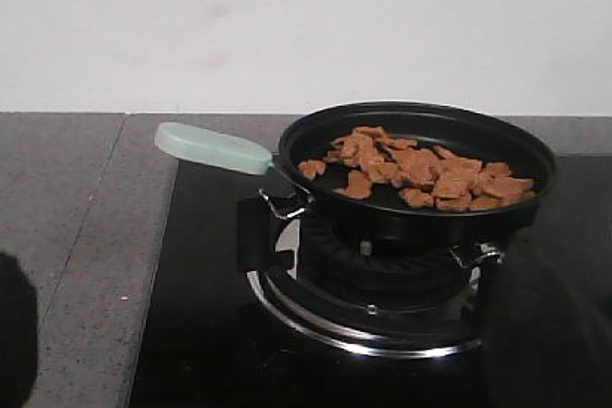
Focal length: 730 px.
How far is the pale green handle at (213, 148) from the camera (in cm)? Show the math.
Physical size ≈ 6.3 cm
Edge pixels: (155, 135), (271, 162)
Size in pixels = √((271 - 155)² + (162 - 135)²) = 119 px
Distance from the camera = focal length · physical size / size in pixels = 730 · 6.3 / 119 = 38.6 cm
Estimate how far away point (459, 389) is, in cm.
38.1
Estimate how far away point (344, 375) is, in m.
0.386
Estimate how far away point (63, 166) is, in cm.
61.0
